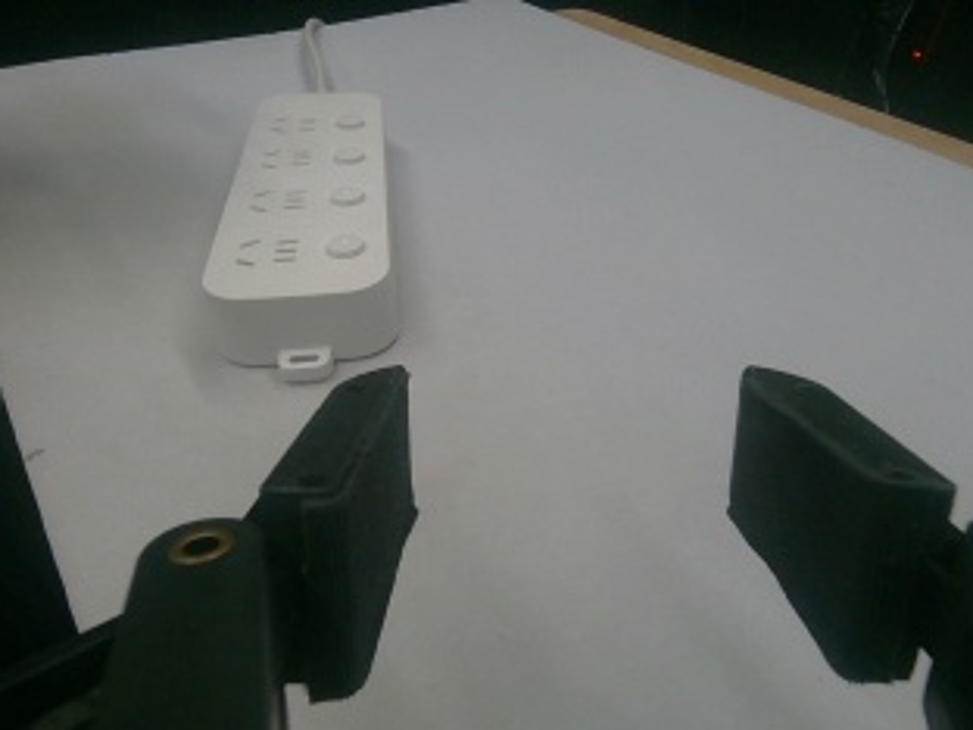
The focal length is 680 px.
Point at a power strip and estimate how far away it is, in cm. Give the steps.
Pixel: (297, 272)
Opposite edges: (213, 244), (387, 230)
Size in pixels = sqrt((387 - 213)^2 + (244 - 230)^2) = 175 px
Actual size ≈ 6.5 cm
Depth = focal length * actual size / size in pixels = 680 * 6.5 / 175 = 25.3 cm
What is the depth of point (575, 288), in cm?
28.9
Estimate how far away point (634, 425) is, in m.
0.23
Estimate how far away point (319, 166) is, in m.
0.30
